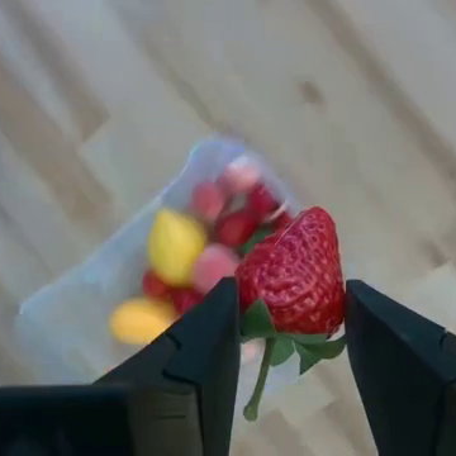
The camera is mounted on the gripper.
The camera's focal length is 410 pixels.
Imagine someone sliding the strawberry at pixel <288, 274> over to the fruit at pixel <176, 242>. Right or left, in the image?
Left.
Quick one: is the strawberry at pixel <288, 274> closer to the lens than the fruit at pixel <176, 242>, or farther?
Closer.
Would the gripper, opening to 2 cm, be wide enough for the fruit at pixel <176, 242>?
No.
